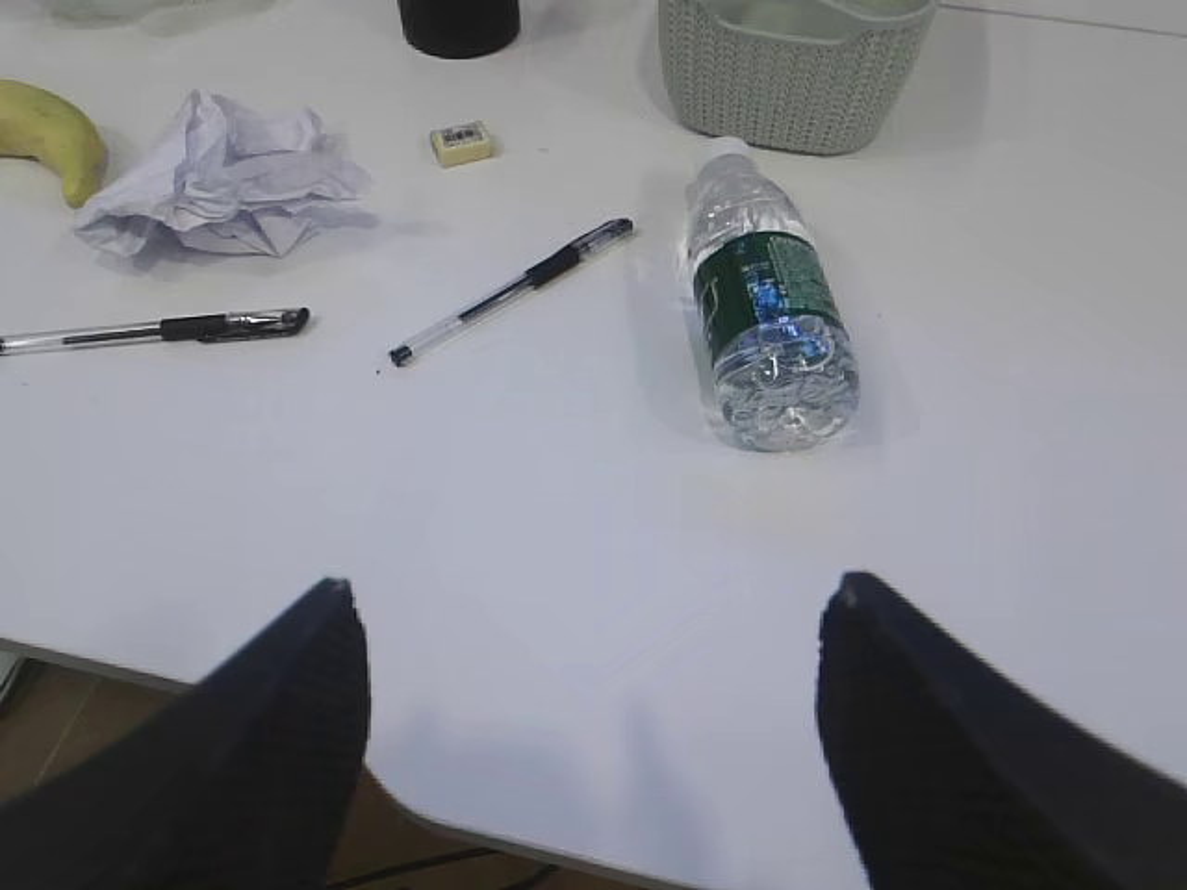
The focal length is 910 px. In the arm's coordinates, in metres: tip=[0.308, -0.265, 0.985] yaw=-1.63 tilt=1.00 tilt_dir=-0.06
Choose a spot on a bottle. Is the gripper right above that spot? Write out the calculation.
Bottle: at (785, 369)
Where the gripper would land: (579, 839)
Gap right in the picture ~ 0.083 m
Gap up in the picture ~ 0.162 m
Picture right, in the arm's axes = (cos(yaw), sin(yaw)) = (cos(-1.63), sin(-1.63)) = (-0.059, -0.998)
Picture up, in the arm's axes = (-sin(yaw), cos(yaw)) = (0.998, -0.059)
Move = gap right * picture right + gap up * picture up = 0.083 * (-0.059, -0.998) + 0.162 * (0.998, -0.059) = (0.157, -0.092) m
New position = tip + move = (0.308, -0.265) + (0.157, -0.092) = (0.465, -0.357) m
Distance to move = sqrt(0.157**2 + (-0.092)**2) = 0.182 m
Lined up (within 0.02 m)? 0.182 >= 0.02, so no
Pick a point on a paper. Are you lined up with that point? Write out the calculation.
Paper: at (236, 180)
Where the gripper would land: (579, 839)
Gap right in the picture ~ -0.156 m
Gap up in the picture ~ 0.278 m
Picture right, in the arm's axes = (cos(yaw), sin(yaw)) = (cos(-1.63), sin(-1.63)) = (-0.059, -0.998)
Picture up, in the arm's axes = (-sin(yaw), cos(yaw)) = (0.998, -0.059)
Move = gap right * picture right + gap up * picture up = -0.156 * (-0.059, -0.998) + 0.278 * (0.998, -0.059) = (0.287, 0.139) m
New position = tip + move = (0.308, -0.265) + (0.287, 0.139) = (0.595, -0.126) m
Distance to move = sqrt(0.287**2 + 0.139**2) = 0.319 m
Lined up (within 0.02 m)? 0.319 >= 0.02, so no
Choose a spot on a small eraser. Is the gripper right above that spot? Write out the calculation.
Small eraser: at (464, 143)
Where the gripper would land: (579, 839)
Gap right in the picture ~ -0.062 m
Gap up in the picture ~ 0.367 m
Picture right, in the arm's axes = (cos(yaw), sin(yaw)) = (cos(-1.63), sin(-1.63)) = (-0.059, -0.998)
Picture up, in the arm's axes = (-sin(yaw), cos(yaw)) = (0.998, -0.059)
Move = gap right * picture right + gap up * picture up = -0.062 * (-0.059, -0.998) + 0.367 * (0.998, -0.059) = (0.370, 0.040) m
New position = tip + move = (0.308, -0.265) + (0.370, 0.040) = (0.678, -0.225) m
Distance to move = sqrt(0.370**2 + 0.040**2) = 0.372 m
Lined up (within 0.02 m)? 0.372 >= 0.02, so no
